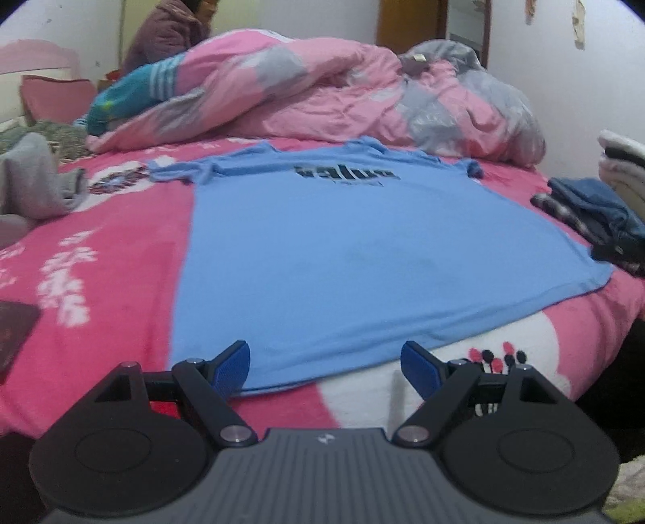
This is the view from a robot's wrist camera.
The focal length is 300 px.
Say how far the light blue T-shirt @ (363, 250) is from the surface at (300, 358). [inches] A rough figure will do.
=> 5
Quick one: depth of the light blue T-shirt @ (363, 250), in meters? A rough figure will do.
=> 0.26
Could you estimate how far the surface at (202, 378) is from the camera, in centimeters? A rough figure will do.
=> 9
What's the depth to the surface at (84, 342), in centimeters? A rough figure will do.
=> 15
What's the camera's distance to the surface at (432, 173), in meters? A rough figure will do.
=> 0.52
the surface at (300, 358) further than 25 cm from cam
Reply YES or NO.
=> NO
